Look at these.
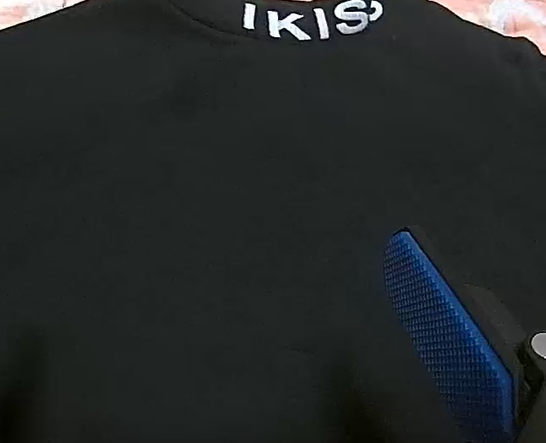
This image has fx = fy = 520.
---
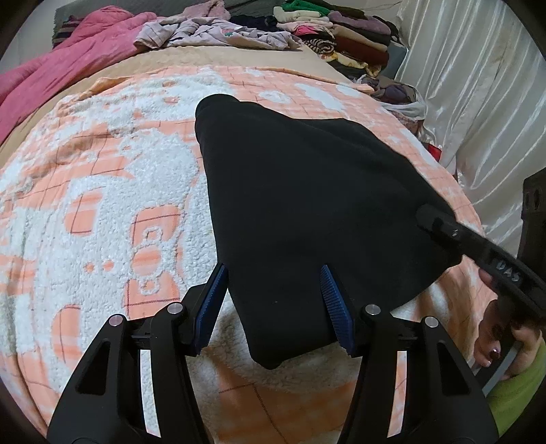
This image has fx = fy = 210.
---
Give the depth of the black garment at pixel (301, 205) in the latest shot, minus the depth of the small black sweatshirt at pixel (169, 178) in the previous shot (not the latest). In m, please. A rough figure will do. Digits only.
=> -0.06
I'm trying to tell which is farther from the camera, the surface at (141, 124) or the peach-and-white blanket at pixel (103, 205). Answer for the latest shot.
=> surface at (141, 124)
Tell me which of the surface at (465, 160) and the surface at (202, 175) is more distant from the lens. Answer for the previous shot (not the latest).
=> surface at (465, 160)
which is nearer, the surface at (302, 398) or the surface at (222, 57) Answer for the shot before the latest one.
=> surface at (302, 398)
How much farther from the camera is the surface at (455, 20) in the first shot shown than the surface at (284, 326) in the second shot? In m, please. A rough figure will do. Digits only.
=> 0.20
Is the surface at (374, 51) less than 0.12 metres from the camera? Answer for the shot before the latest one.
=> no
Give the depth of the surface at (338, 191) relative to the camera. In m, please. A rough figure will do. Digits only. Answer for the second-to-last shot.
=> 0.22
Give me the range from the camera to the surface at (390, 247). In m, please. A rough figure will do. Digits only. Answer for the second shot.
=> 0.14
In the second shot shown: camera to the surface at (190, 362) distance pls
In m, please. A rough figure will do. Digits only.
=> 0.11
